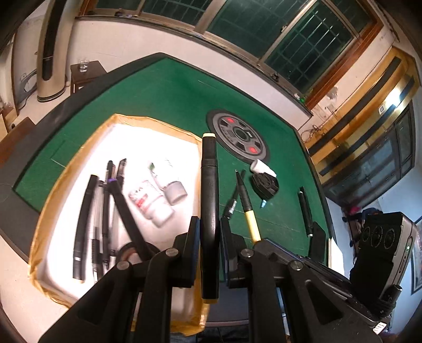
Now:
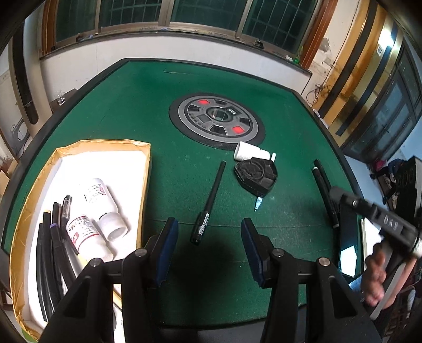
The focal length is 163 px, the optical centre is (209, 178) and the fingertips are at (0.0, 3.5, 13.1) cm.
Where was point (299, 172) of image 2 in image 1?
[289, 191]
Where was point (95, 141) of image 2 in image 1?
[161, 123]
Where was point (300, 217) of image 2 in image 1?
[287, 222]
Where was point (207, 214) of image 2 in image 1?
[235, 201]
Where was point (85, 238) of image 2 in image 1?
[156, 198]
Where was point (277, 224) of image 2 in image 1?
[273, 221]
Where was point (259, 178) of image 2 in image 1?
[267, 187]
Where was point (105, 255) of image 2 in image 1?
[171, 214]
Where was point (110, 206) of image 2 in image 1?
[175, 177]
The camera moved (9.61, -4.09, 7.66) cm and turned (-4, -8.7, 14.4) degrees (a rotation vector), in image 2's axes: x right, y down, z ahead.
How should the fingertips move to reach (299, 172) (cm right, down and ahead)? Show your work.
Same point in image 1: (289, 191)
Lens distortion: large, but it has little effect on this depth
Without the rotation = (289, 191) rotated by (4, 8.7, -14.4) degrees = (322, 155)
Parallax in x = 322 - 299 = 23 px
Pixels from centre = 322 - 209 = 113 px
Depth = (focal length · move right - pixels from centre · move ahead) / parallax = (163 · 9.61 - 113 · 7.66) / 23 = (1566.43 - 865.58) / 23 = 700.85 / 23 = 30.5 cm
Right of the camera ≈ 18.9 cm
Down from the camera ≈ -1.3 cm
From the fingertips = (right, down, depth) - fingertips = (18.9, -1.3, 30.5) - (0.0, 3.5, 13.1) = (18.9, -4.8, 17.4) cm
Between the fingers? no
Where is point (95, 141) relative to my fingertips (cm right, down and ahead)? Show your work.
Same point in image 1: (161, 123)
Lens distortion: too large to triangulate
Depth ≈ 18.4 cm
Right of the camera ≈ -16.1 cm
Down from the camera ≈ -5.2 cm
From the fingertips = (right, down, depth) - fingertips = (-16.1, -5.2, 18.4) - (0.0, 3.5, 13.1) = (-16.1, -8.7, 5.3) cm
Between the fingers? no
